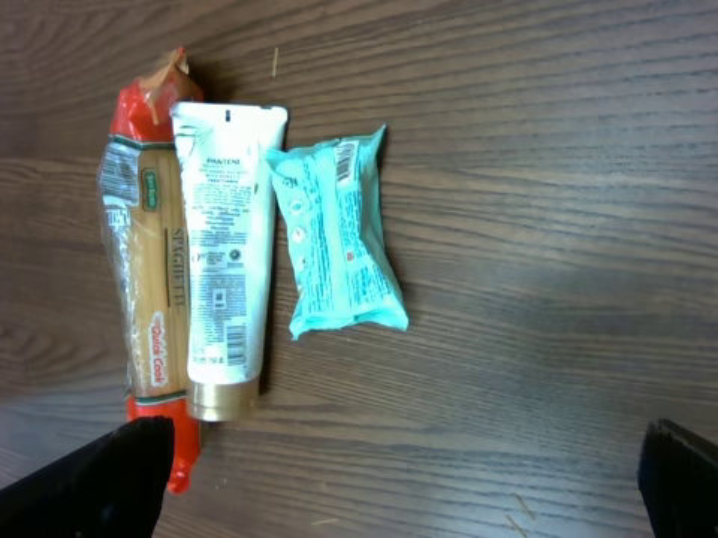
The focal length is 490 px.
foreground pick, the point at (17,280) vs the point at (154,232):
the point at (154,232)
spatial distance the point at (255,136) to the point at (17,280):
310 mm
est. distance the point at (121,341) to the point at (154,232):
139 mm
the point at (287,511) z distance from camera:
366 mm
closer: the point at (255,136) or the point at (121,341):
the point at (255,136)
the point at (528,259) camera range:
279 mm
the point at (428,428) z distance from camera:
312 mm
the point at (528,259) ↔ the point at (428,428) distance:
127 mm
